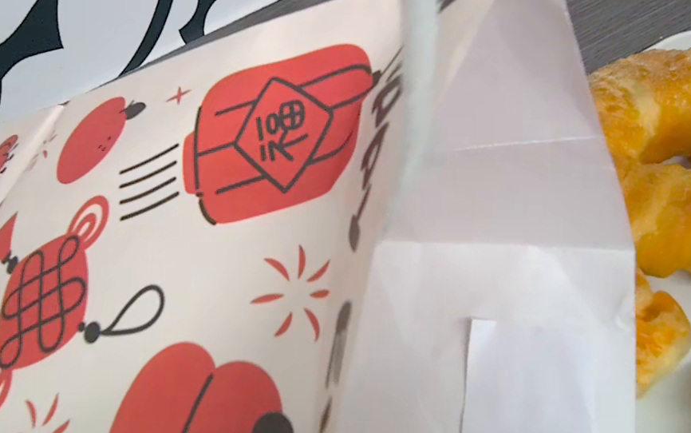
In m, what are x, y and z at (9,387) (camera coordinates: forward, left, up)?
(0.160, 0.103, -0.048)

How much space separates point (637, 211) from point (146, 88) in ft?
0.719

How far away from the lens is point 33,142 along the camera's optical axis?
0.232 m

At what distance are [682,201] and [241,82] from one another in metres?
0.200

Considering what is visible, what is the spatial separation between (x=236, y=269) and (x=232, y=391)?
0.030m

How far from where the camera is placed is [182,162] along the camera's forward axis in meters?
0.170

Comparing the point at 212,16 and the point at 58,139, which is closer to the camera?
the point at 58,139

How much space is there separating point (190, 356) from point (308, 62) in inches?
3.45

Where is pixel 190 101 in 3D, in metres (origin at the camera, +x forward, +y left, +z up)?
(0.184, 0.055, 0.038)

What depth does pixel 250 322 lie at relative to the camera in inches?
5.17

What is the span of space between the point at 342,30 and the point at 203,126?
0.176ft

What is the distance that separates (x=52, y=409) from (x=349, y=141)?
108mm

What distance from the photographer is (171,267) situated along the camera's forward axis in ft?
0.497

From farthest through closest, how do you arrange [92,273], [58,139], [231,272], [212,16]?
[212,16] → [58,139] → [92,273] → [231,272]

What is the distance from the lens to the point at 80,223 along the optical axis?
181 millimetres

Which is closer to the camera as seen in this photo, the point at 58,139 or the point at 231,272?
the point at 231,272

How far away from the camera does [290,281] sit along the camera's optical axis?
0.433 ft

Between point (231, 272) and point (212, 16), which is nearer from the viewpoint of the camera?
point (231, 272)

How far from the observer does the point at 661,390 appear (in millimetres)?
246

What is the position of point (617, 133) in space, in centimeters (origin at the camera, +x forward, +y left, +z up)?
(27.7, -13.6, 4.0)

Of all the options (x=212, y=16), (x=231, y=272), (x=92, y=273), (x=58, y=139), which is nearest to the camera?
(x=231, y=272)

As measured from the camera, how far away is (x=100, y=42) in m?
0.477

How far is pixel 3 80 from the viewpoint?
1.530 ft
